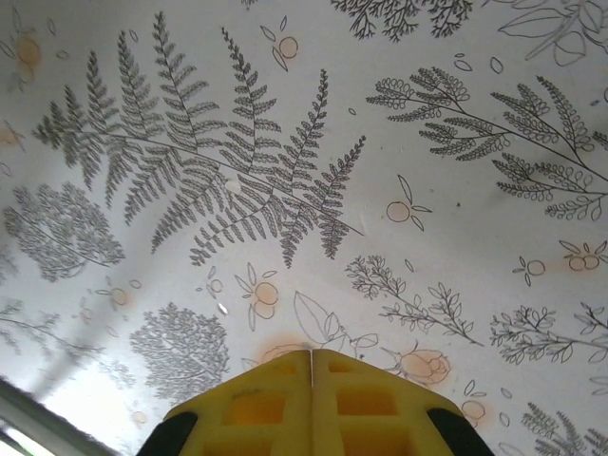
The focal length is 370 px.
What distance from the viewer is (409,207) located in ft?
0.454

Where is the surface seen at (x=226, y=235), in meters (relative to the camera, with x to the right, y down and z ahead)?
(-0.035, 0.003, 0.162)

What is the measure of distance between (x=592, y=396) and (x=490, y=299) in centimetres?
5.2

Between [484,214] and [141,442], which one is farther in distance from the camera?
[141,442]

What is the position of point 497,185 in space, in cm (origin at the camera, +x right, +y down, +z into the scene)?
(6.6, -1.5, 12.9)

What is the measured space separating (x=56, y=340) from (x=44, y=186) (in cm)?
8.8

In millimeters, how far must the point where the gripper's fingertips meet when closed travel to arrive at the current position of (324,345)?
71

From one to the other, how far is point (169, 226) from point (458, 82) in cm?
13.2

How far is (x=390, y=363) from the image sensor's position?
0.509 feet

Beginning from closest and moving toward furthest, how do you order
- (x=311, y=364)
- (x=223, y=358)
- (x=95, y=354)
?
1. (x=311, y=364)
2. (x=223, y=358)
3. (x=95, y=354)

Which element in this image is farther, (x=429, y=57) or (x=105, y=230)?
(x=105, y=230)

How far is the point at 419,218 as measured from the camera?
0.454ft

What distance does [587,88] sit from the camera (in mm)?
115

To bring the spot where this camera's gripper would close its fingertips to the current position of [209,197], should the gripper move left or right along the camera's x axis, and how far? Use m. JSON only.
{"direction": "left", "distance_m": 0.043}

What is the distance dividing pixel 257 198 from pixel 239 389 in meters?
0.094

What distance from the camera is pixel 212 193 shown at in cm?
16.0

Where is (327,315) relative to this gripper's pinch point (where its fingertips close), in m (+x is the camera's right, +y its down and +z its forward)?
(0.008, 0.002, 0.065)

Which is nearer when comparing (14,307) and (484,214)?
(484,214)

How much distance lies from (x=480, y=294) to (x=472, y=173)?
45 mm

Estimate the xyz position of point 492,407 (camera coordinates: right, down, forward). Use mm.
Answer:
(75, 72, 148)

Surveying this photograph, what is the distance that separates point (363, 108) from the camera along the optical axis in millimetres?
135

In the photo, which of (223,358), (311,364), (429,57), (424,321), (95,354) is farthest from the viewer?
(95,354)

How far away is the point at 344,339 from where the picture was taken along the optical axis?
159mm

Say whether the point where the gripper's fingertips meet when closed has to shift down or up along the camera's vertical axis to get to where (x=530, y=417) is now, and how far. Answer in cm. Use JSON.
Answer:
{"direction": "down", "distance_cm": 3.9}

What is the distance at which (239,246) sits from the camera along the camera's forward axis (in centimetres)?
16.2

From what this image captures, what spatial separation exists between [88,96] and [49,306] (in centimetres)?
11.8

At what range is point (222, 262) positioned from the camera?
166 mm
